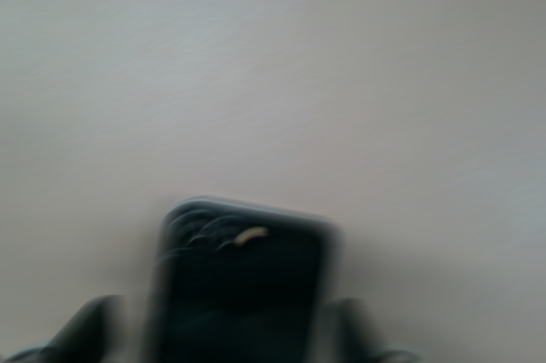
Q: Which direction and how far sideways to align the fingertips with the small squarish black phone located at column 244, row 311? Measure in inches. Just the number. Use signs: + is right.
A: +0.3
